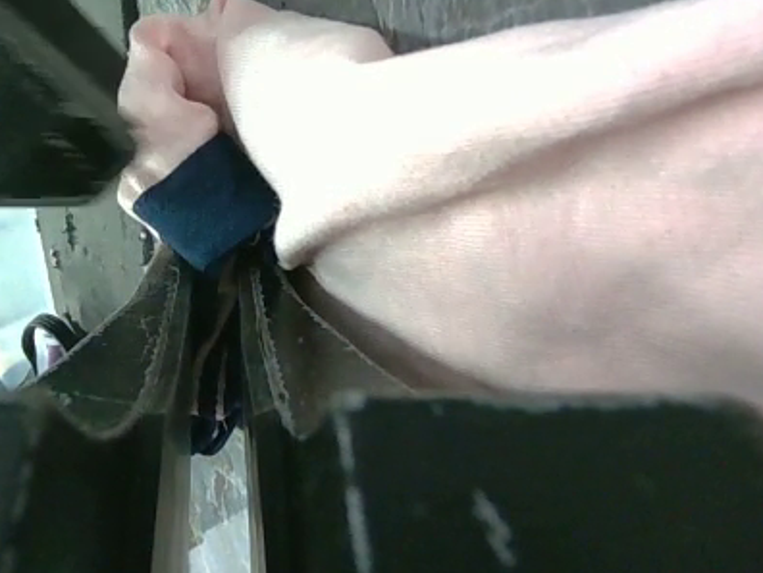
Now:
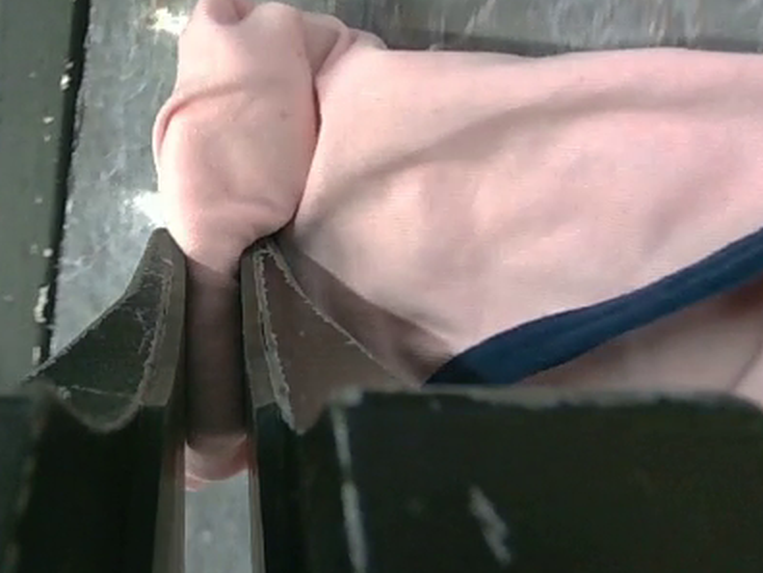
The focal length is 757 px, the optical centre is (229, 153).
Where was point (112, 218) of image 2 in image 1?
hidden
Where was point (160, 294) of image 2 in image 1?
on the gripper
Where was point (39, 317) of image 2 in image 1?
hidden
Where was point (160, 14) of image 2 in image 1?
hidden
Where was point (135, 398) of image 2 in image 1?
on the gripper
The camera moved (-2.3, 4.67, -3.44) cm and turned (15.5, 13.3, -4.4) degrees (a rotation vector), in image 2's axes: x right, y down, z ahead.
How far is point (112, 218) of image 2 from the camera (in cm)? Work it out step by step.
In image 1: hidden, so can't triangulate
Estimated depth ≈ 20.3 cm
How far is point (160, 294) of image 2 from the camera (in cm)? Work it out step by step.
In image 1: it moves with the camera, so can't triangulate
Estimated depth ≈ 11.1 cm
